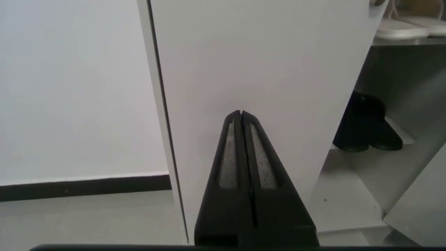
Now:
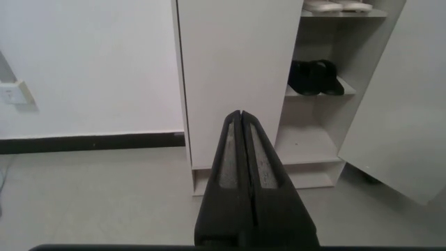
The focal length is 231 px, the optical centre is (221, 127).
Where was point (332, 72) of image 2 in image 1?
[380, 112]
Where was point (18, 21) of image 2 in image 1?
out of view
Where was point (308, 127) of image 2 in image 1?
[338, 173]
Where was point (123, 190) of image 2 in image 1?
out of view
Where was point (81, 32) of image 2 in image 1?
[32, 57]
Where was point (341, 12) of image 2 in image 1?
[422, 38]
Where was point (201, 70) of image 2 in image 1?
[195, 139]
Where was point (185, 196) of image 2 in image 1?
out of view
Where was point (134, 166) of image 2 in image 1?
[114, 222]
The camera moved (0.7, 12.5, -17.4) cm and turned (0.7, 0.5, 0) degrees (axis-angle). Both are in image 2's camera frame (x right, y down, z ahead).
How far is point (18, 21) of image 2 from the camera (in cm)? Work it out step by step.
Same point in image 1: out of view, so can't triangulate
Estimated depth ≈ 57.9 cm
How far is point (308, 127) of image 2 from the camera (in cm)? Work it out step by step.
Same point in image 1: (338, 173)
Lens distortion: small
Corrected for the turn = (338, 173) rotated by (-0.7, -0.5, 0) degrees = (336, 176)
Shift in y = 176 - 127 = 49 px
Pixels from centre = 176 - 127 = 49 px
Depth = (focal length * move down - pixels from centre * move ahead) / shift = (231 * 12.5 - 49 * (-17.4)) / 49 = (2887.5 - (-852.6)) / 49 = 3740.1 / 49 = 76.3 cm
